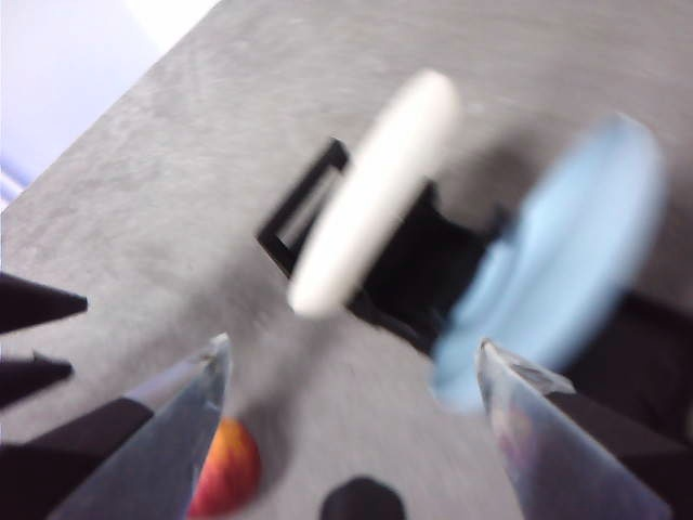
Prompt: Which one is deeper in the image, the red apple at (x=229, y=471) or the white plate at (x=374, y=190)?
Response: the red apple

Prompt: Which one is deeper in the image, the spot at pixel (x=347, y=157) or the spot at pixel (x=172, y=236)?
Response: the spot at pixel (x=172, y=236)

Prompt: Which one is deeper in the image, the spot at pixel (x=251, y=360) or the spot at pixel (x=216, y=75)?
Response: the spot at pixel (x=216, y=75)

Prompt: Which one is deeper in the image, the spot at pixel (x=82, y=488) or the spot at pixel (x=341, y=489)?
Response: the spot at pixel (x=341, y=489)

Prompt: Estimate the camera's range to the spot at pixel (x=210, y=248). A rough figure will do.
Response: 519 mm

